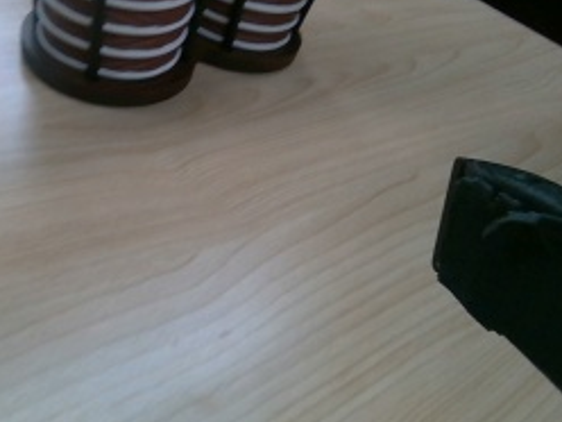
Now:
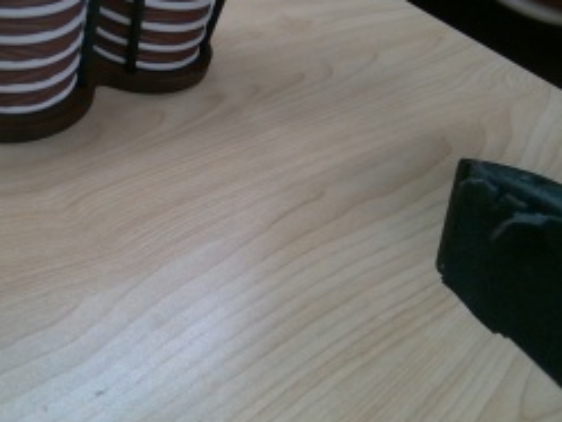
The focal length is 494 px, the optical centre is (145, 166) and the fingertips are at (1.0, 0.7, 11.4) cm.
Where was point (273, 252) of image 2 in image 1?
[373, 225]
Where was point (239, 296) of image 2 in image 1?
[346, 260]
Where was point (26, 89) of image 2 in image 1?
[141, 55]
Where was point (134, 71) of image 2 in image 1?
[230, 50]
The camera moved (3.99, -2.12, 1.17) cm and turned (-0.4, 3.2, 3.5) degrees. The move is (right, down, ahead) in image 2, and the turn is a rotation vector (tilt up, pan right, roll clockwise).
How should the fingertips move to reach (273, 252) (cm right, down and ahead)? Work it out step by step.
Match in image 1: (373, 225)
Lens distortion: small
With the camera's turn undone = (373, 225) rotated by (0.4, -3.2, -3.5) degrees = (343, 207)
Parallax in x = 343 − 273 = 70 px
Pixels from centre = 343 − 145 = 198 px
Depth = (focal length × move right − pixels from centre × move ahead) ÷ parallax = (494 × 3.99 − 198 × 1.17) ÷ 70 = (1971.06 − 231.66) ÷ 70 = 1739.4 ÷ 70 = 24.8 cm
Right of the camera = (x − centre x) × depth ÷ focal length = (273 − 145) × 24.8 ÷ 494 = 6.4 cm
Down from the camera = (y − centre y) × depth ÷ focal length = (252 − 166) × 24.8 ÷ 494 = 4.3 cm
From the fingertips = (right, down, depth) − fingertips = (6.4, 4.3, 24.8) − (1.0, 0.7, 11.4) = (5.4, 3.6, 13.4) cm
Between the fingers? no
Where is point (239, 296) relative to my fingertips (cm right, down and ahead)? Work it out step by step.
Match in image 1: (346, 260)
Lens distortion: small
With the camera's turn undone = (346, 260) rotated by (0.4, -3.2, -3.5) degrees = (319, 243)
Parallax in x = 319 − 239 = 80 px
Pixels from centre = 319 − 145 = 174 px
Depth = (focal length × move right − pixels from centre × move ahead) ÷ parallax = (494 × 3.99 − 174 × 1.17) ÷ 80 = (1971.06 − 203.58) ÷ 80 = 1767.48 ÷ 80 = 22.1 cm
Right of the camera = (x − centre x) × depth ÷ focal length = (239 − 145) × 22.1 ÷ 494 = 4.2 cm
Down from the camera = (y − centre y) × depth ÷ focal length = (296 − 166) × 22.1 ÷ 494 = 5.8 cm
From the fingertips = (right, down, depth) − fingertips = (4.2, 5.8, 22.1) − (1.0, 0.7, 11.4) = (3.2, 5.1, 10.7) cm
Between the fingers? no
